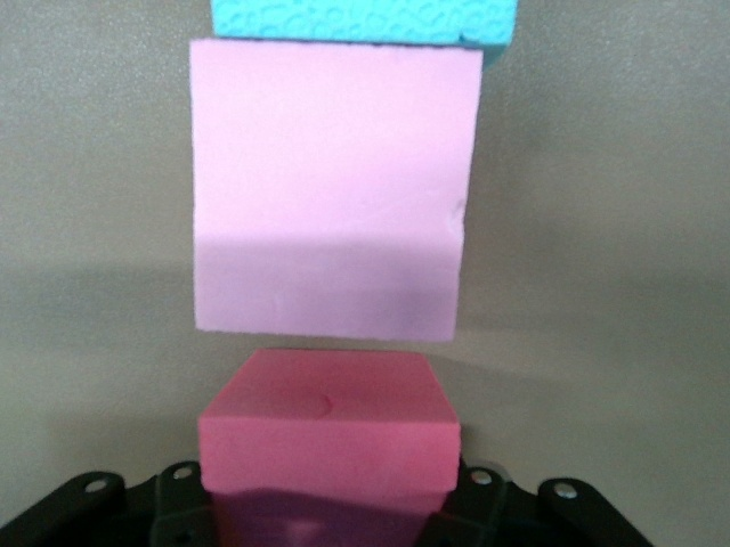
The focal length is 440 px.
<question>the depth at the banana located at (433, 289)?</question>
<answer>no banana visible</answer>
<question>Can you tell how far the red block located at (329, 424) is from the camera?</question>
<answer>about 3.8 inches</answer>
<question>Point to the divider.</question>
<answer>no divider in this image</answer>
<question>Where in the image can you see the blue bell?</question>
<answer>blue bell not visible</answer>
